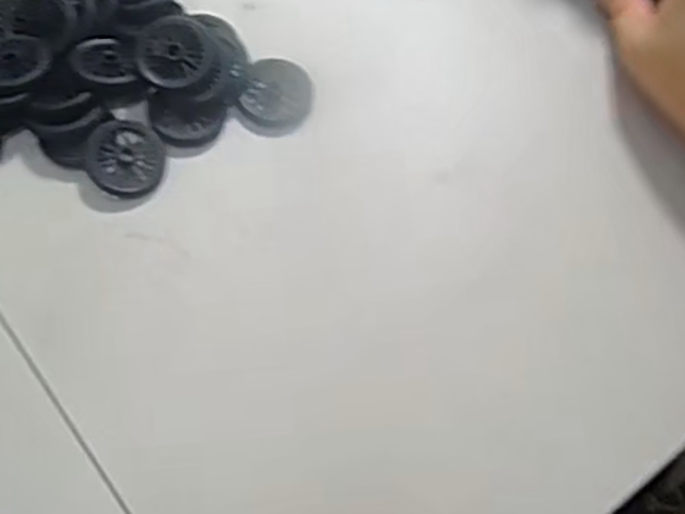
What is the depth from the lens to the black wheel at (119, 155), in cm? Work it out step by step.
Opposite edges: (82, 160), (167, 160)
Physical size across the line of sight ≈ 4.0 cm
Size in the image = 167 - 82 = 85 px
Focal length ≈ 860 px
Depth = focal length * physical size / size in the image = 860 * 4.0 / 85 = 40.5 cm
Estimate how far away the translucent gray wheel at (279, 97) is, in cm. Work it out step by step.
Opposite edges: (237, 97), (314, 97)
Physical size across the line of sight ≈ 3.8 cm
Size in the image = 314 - 237 = 77 px
Depth = focal length * physical size / size in the image = 860 * 3.8 / 77 = 42.4 cm
